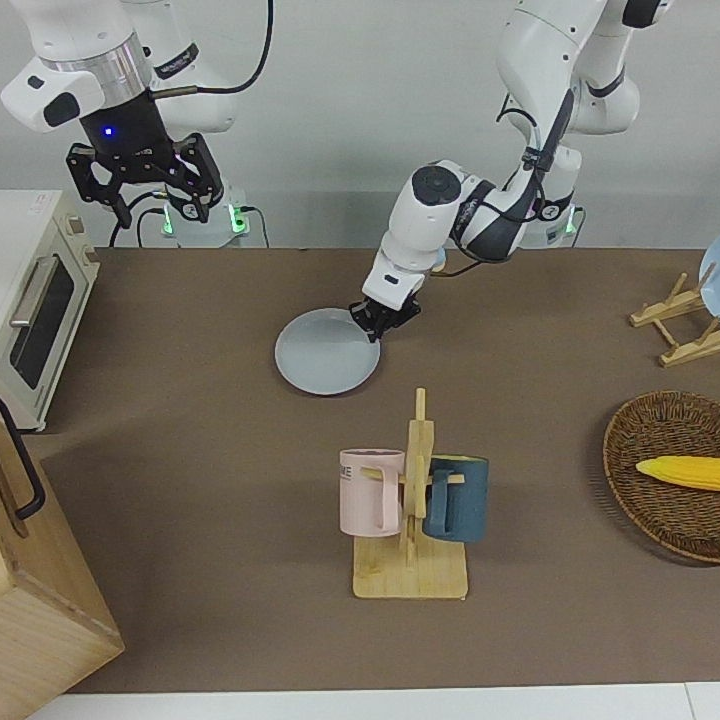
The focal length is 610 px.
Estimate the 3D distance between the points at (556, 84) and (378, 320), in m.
0.44
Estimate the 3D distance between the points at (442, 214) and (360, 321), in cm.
26.7
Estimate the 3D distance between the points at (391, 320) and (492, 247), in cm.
23.2
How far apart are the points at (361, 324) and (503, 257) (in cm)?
26.4
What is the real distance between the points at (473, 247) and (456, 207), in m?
0.09
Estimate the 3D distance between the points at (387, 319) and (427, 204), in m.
0.28
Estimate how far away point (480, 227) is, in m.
0.89
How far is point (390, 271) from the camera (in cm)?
90.9
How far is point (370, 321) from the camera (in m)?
1.06
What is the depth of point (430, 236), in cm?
84.8
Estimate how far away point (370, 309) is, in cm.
101.0
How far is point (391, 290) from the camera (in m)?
0.90
